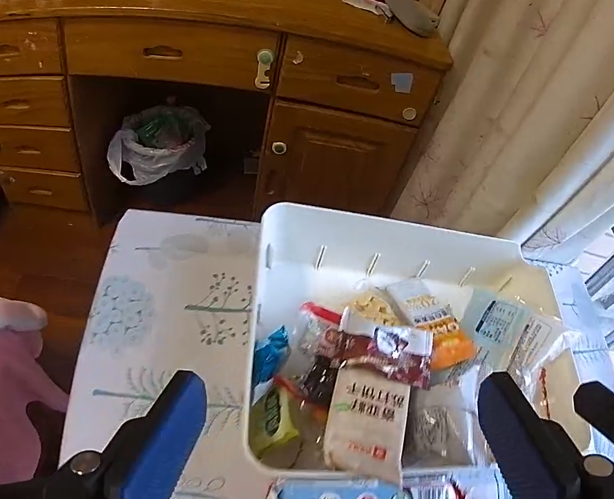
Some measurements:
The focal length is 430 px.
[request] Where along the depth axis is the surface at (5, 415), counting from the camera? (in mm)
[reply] 483 millimeters
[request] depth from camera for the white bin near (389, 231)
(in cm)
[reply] 42.2 centimeters
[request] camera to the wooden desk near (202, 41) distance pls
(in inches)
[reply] 29.8 inches
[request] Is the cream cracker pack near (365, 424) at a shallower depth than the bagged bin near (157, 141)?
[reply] Yes
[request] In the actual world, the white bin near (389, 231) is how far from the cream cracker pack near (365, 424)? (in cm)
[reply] 20.7 centimeters
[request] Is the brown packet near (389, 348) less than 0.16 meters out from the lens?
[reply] No
